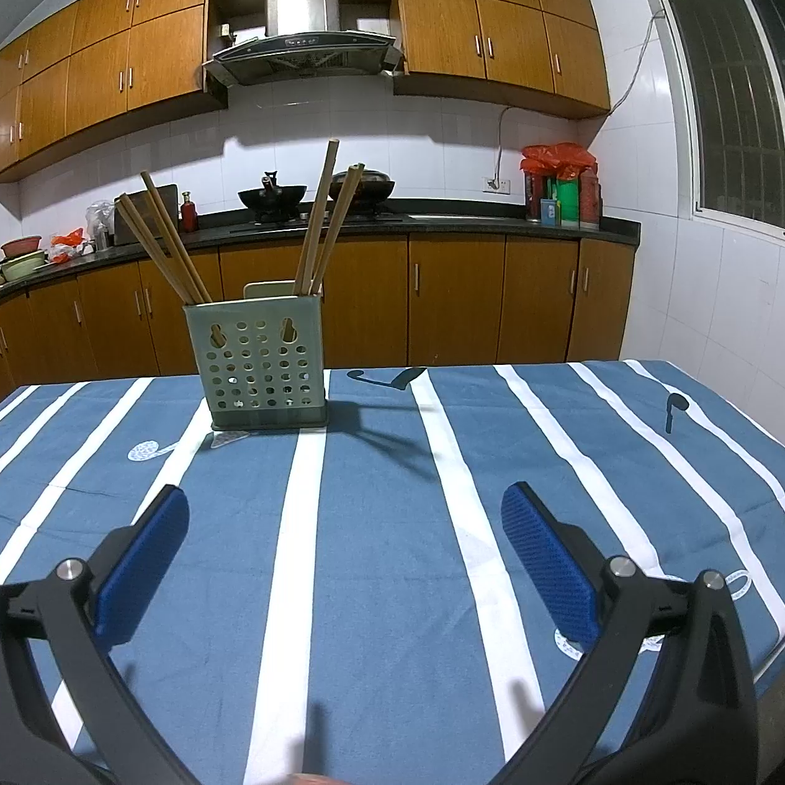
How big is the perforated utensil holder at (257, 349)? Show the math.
Real size ≈ 15.7 cm
Edge pixels: (250, 283), (260, 428)
Size in pixels = √((260 − 250)² + (428 − 283)²) = 145 px
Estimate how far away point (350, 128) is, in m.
1.69
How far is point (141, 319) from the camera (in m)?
1.54
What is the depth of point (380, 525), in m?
0.28
